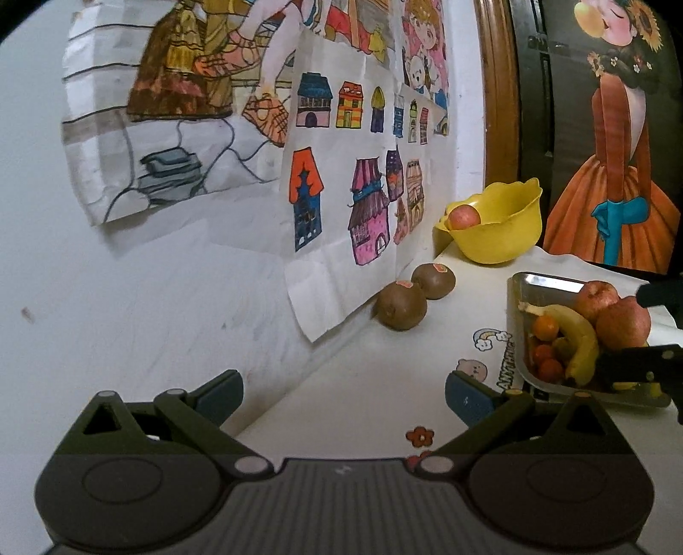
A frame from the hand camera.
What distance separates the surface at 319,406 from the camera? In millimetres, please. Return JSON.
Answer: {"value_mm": 252}
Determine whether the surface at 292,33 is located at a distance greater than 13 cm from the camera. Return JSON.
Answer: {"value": true}
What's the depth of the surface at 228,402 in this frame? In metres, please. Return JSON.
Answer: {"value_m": 0.115}
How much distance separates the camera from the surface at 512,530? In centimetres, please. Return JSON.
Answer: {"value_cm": 3.6}
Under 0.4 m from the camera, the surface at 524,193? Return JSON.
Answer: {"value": false}
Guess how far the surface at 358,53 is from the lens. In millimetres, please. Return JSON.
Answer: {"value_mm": 250}
